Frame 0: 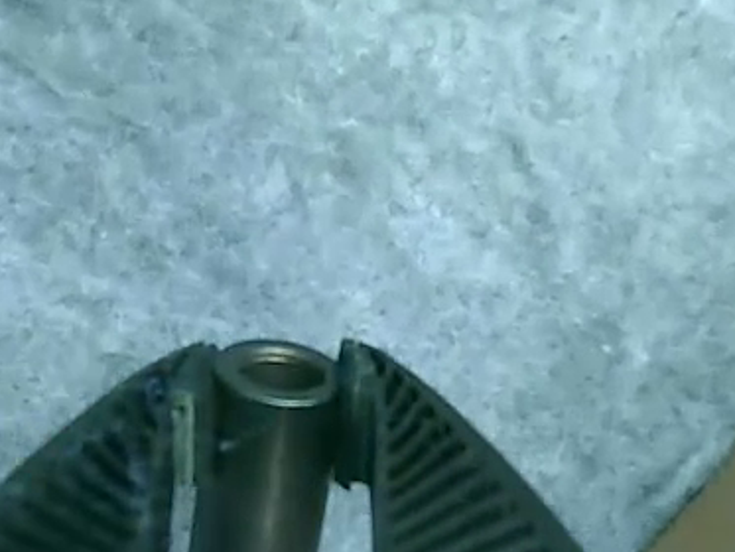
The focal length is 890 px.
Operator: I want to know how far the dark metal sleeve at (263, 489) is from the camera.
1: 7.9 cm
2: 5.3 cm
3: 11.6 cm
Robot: 3
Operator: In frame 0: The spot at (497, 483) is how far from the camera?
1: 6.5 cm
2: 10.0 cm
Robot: 2
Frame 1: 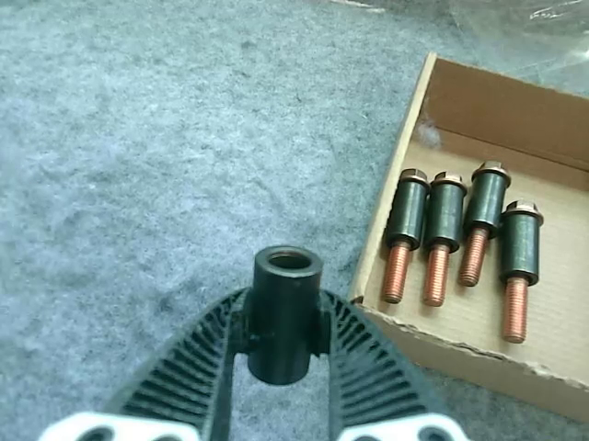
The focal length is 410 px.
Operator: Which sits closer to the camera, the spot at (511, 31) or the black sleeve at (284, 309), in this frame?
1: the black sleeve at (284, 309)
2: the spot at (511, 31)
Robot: 1
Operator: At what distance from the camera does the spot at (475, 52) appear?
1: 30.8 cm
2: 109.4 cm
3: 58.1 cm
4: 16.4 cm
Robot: 1
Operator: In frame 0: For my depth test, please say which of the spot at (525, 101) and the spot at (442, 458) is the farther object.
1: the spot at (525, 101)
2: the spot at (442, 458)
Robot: 1
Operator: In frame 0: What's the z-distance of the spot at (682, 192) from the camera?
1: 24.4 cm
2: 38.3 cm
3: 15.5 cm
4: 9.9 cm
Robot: 3
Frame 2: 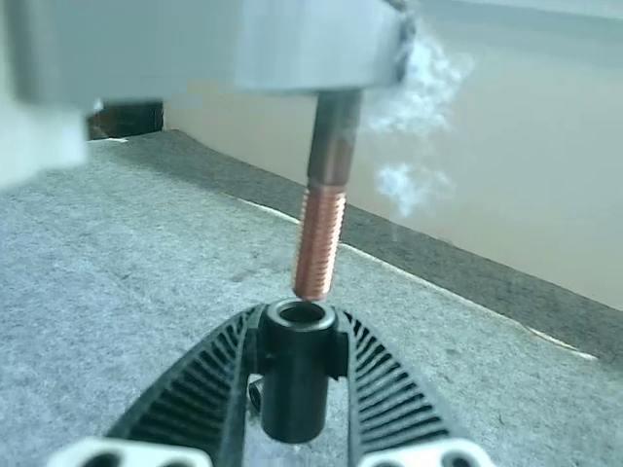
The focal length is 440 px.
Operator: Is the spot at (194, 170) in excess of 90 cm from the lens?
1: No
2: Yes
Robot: 1
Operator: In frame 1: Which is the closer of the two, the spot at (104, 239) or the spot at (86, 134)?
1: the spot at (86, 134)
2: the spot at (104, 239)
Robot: 2
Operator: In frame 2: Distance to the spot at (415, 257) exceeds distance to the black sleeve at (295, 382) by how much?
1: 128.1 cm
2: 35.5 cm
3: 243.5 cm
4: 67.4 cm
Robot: 2
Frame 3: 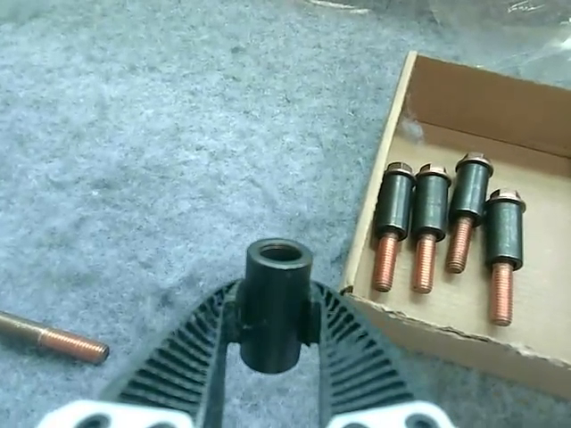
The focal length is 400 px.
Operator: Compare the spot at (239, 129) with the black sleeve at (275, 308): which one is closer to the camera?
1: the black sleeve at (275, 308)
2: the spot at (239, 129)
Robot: 1
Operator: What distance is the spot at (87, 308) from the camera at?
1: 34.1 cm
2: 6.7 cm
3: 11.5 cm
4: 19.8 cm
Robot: 4
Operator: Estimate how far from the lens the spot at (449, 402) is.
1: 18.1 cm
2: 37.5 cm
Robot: 1
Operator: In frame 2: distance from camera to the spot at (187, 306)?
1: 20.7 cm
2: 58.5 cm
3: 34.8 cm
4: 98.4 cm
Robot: 3
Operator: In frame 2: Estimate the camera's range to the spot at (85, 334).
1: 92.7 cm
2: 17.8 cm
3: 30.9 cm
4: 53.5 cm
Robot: 3
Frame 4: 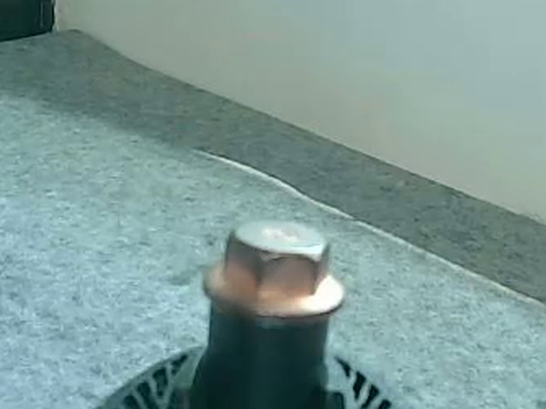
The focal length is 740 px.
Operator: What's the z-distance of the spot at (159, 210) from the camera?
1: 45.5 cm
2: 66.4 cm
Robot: 1
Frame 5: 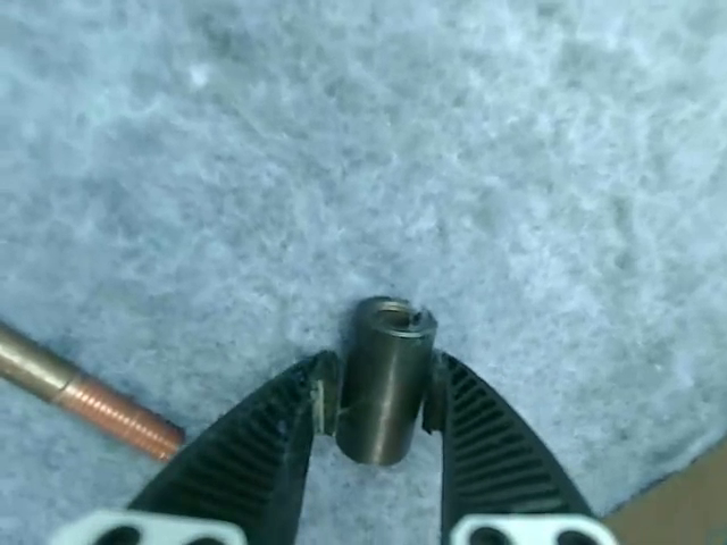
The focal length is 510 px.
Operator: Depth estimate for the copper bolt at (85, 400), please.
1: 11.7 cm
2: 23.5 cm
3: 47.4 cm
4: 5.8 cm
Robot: 1
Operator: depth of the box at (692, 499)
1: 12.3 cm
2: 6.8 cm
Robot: 1
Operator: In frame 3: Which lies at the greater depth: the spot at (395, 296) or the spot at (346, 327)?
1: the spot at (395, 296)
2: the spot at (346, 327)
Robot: 1
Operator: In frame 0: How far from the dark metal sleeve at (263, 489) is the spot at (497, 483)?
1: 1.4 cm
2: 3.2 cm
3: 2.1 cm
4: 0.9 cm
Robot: 2
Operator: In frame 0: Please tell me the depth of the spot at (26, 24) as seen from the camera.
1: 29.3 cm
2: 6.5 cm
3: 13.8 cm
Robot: 3
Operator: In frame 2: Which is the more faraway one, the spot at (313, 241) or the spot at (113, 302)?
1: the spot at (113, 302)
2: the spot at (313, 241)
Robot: 1
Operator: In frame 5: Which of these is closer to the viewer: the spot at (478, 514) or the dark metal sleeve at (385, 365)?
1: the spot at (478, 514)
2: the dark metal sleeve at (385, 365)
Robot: 1
